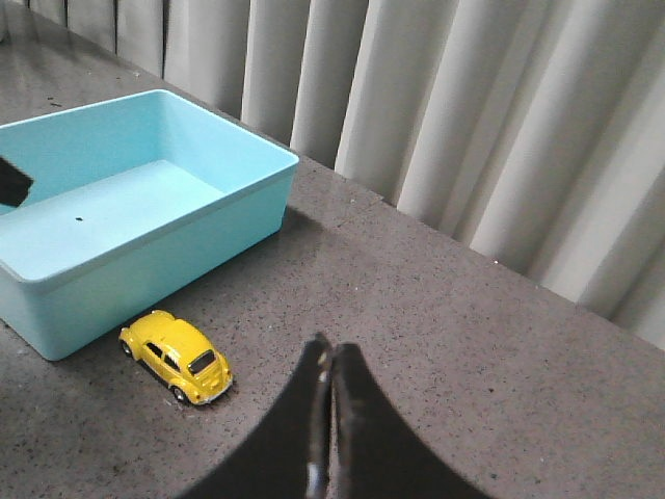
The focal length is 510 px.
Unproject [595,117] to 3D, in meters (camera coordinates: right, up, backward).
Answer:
(0.289, 0.134, -0.572)

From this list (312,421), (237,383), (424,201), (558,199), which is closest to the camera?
(312,421)

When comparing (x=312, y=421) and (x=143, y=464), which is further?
(x=143, y=464)

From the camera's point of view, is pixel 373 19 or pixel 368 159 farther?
pixel 368 159

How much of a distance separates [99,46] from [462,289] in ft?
3.017

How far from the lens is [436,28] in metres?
0.634

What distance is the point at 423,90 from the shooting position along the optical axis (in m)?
0.677

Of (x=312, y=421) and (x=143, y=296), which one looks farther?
(x=143, y=296)

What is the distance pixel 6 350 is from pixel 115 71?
68.8cm

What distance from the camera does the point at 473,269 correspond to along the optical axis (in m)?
0.643

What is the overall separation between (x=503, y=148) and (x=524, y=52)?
0.114 meters

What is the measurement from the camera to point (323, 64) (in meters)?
0.740

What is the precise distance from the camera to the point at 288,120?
33.31 inches

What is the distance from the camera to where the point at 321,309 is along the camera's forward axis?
1.767 ft

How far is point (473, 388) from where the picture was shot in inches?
19.22

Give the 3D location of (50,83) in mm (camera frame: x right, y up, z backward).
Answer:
(-481, 260, -863)

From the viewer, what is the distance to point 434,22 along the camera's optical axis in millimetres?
631

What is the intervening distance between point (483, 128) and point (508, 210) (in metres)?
0.110

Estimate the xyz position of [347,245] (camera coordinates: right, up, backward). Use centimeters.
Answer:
(1.4, -0.9, -63.6)

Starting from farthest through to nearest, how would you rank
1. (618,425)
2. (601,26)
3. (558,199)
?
(558,199) > (601,26) > (618,425)

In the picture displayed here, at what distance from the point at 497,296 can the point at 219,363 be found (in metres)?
0.342

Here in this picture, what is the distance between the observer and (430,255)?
654 mm

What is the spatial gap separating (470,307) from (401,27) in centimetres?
35.5
